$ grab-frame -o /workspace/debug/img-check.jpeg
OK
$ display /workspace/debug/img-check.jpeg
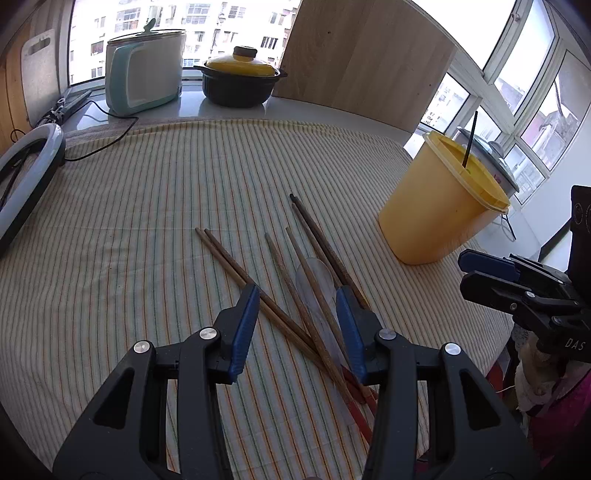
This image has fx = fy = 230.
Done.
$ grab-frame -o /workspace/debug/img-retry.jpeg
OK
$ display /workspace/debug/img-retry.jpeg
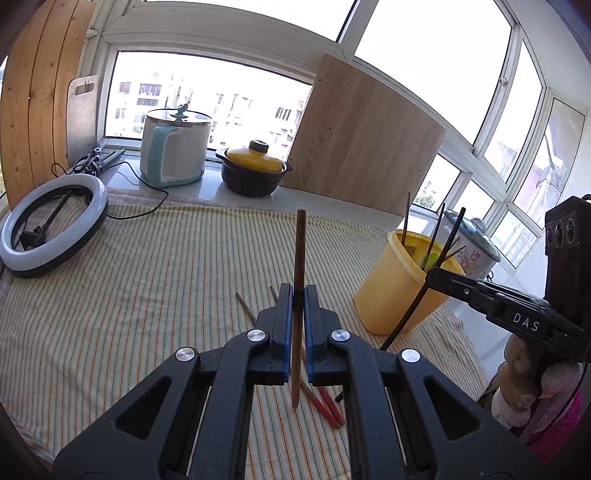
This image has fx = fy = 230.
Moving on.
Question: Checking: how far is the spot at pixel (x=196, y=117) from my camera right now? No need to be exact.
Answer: 45 centimeters

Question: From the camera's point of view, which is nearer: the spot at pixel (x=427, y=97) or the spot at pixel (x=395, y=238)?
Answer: the spot at pixel (x=395, y=238)

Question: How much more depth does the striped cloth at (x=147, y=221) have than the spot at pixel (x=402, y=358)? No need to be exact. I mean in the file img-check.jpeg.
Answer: 13 centimeters

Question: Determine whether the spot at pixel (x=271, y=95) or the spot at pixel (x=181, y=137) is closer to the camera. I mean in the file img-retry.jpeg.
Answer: the spot at pixel (x=181, y=137)

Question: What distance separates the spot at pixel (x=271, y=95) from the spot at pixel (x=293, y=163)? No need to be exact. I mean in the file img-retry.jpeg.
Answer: 23 centimeters

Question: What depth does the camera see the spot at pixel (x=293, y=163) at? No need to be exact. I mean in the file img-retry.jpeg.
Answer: 63 centimeters

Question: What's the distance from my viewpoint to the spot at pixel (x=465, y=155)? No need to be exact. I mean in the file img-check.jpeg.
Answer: 24 centimeters

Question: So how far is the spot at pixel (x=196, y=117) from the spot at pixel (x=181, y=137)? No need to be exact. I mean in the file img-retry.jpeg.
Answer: 10 centimeters

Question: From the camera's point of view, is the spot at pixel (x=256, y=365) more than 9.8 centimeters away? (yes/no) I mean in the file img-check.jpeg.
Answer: yes

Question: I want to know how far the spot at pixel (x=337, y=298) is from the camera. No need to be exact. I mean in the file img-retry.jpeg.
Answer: 36 centimeters

